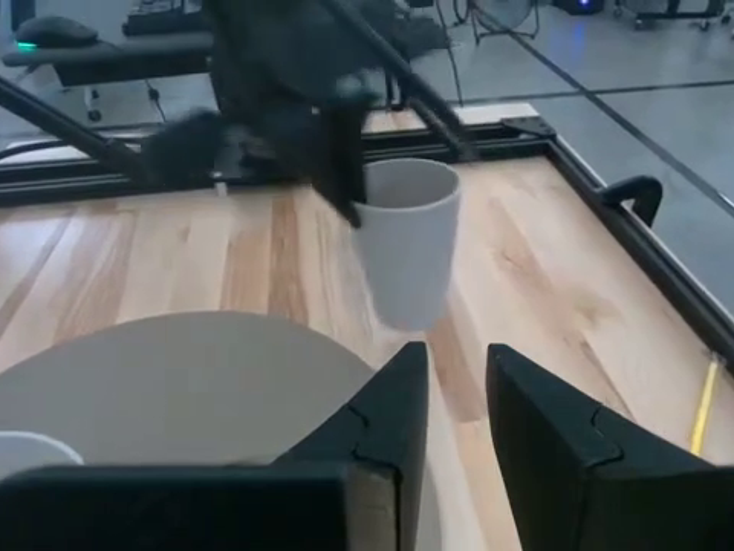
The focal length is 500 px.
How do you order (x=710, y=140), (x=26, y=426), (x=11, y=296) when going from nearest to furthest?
(x=26, y=426) → (x=11, y=296) → (x=710, y=140)

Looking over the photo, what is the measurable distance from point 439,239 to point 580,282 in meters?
0.19

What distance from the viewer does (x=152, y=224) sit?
22.37 inches

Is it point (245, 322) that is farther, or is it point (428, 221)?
point (245, 322)

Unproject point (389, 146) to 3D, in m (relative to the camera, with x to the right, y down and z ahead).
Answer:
(0.031, -0.169, 0.654)

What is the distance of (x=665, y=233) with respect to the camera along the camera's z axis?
1.88m

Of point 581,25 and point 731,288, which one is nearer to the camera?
point 731,288

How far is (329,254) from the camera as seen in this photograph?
50.5 centimetres

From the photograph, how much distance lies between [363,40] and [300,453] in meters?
0.23

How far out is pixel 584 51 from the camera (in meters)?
3.62

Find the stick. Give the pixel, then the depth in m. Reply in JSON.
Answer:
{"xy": [704, 404], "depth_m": 0.336}

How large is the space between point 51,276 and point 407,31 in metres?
0.42

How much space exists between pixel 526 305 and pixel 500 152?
27.9 cm

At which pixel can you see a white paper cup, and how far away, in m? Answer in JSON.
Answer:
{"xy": [410, 247], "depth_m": 0.331}

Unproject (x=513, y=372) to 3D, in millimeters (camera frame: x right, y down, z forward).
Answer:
(26, 17, 87)

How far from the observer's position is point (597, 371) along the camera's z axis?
371 millimetres

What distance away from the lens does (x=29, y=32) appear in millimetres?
863

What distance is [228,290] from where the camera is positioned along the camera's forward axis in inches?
18.65

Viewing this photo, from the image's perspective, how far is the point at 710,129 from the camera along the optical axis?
2.55 meters
